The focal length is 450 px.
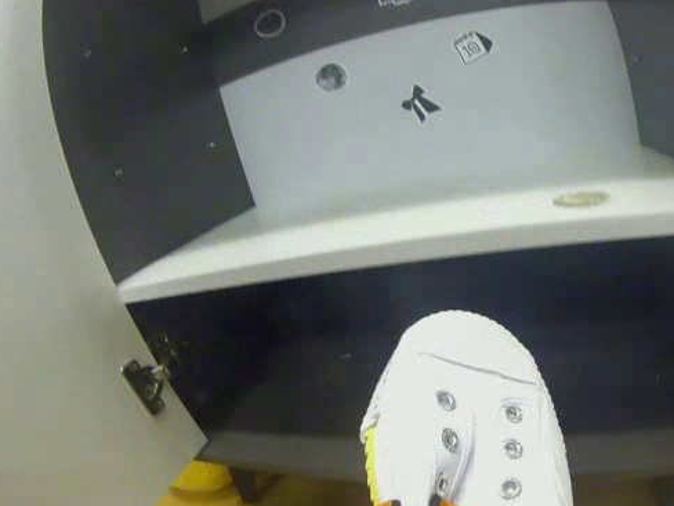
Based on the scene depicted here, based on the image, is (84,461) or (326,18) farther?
(326,18)

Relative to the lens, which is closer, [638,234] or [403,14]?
[638,234]

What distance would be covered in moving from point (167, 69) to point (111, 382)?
40.4 centimetres

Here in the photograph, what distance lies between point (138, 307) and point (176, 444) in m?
0.15

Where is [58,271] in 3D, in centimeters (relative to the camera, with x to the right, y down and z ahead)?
(-23.6, 0.7, 31.9)

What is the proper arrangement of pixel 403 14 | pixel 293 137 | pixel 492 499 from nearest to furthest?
pixel 492 499
pixel 403 14
pixel 293 137

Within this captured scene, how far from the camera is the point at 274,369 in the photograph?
0.52 metres

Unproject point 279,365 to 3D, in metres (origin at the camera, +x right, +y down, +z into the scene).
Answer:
(-0.074, 0.154, 0.526)

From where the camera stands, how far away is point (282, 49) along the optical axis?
510mm

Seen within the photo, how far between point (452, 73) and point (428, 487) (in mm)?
466

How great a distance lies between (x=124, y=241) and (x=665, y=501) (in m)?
0.57

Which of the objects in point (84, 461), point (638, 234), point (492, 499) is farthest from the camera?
point (84, 461)

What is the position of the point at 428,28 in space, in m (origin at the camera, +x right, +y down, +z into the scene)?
(0.089, -0.294, 0.437)

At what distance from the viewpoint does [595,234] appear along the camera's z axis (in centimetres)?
20.6

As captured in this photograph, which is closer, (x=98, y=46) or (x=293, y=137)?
(x=98, y=46)

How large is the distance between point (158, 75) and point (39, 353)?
0.37 m

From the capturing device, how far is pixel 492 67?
16.88 inches

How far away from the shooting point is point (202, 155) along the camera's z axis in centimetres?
52.6

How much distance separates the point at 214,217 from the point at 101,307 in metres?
0.22

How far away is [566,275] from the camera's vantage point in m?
0.45

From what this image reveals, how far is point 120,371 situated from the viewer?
0.35 m

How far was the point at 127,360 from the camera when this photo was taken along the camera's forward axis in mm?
358

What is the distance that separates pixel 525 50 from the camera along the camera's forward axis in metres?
0.41
